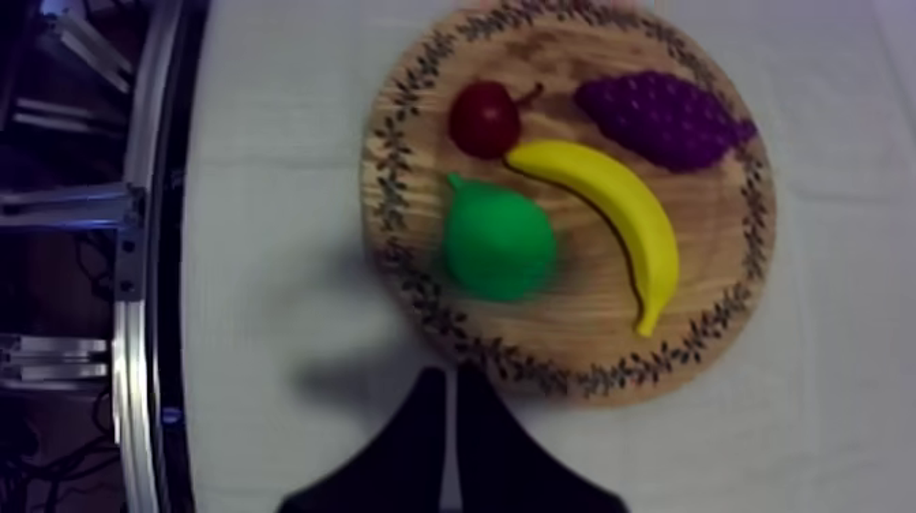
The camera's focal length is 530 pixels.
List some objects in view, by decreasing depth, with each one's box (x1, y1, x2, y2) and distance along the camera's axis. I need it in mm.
round wooden board: [361, 0, 776, 405]; 329 mm
yellow toy banana: [506, 141, 679, 337]; 317 mm
purple toy grapes: [575, 71, 757, 173]; 316 mm
red toy cherry: [448, 80, 543, 160]; 313 mm
green toy pear: [444, 173, 558, 302]; 287 mm

